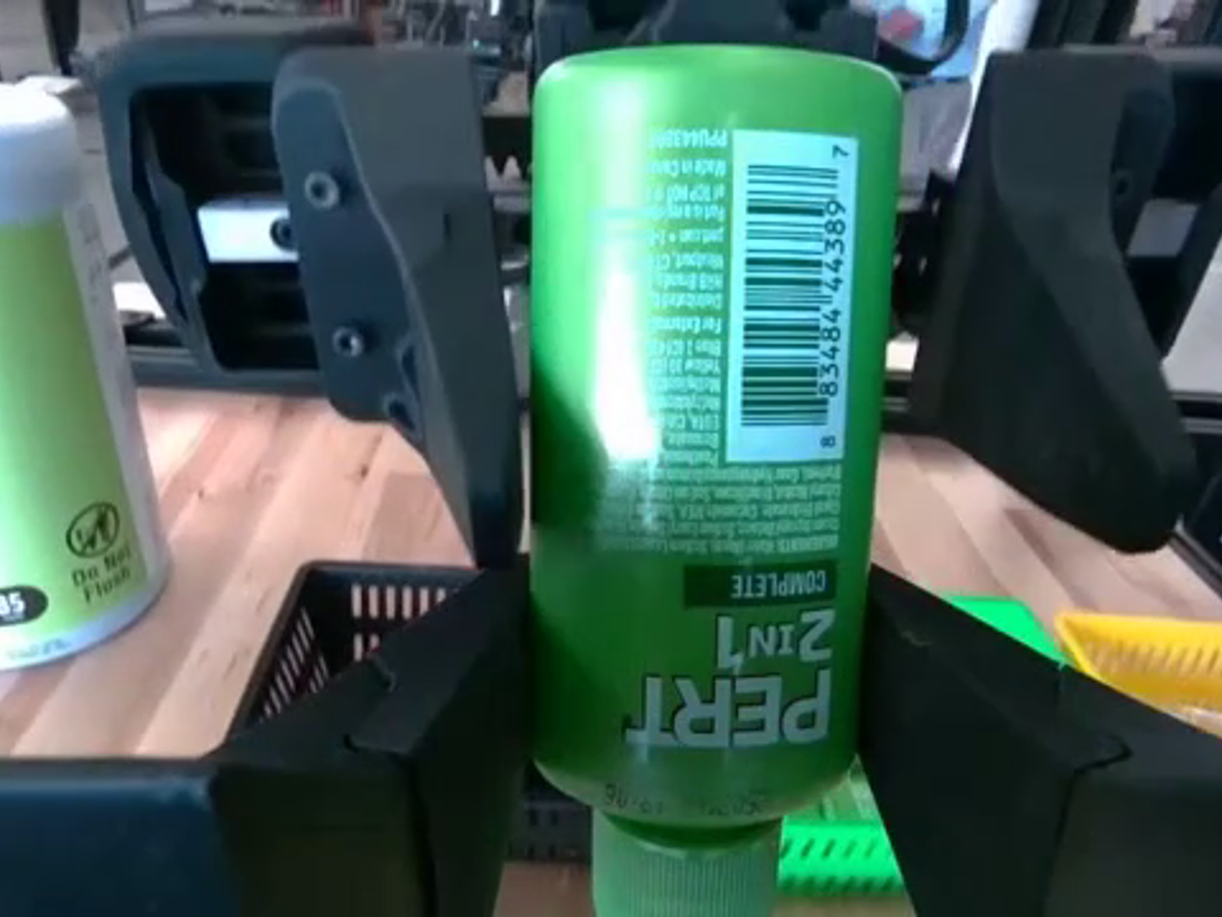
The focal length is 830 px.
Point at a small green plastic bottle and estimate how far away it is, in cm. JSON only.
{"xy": [706, 406], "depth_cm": 7.8}
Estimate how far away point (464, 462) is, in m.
0.084
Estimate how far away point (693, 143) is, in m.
0.074
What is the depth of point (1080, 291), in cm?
9.9
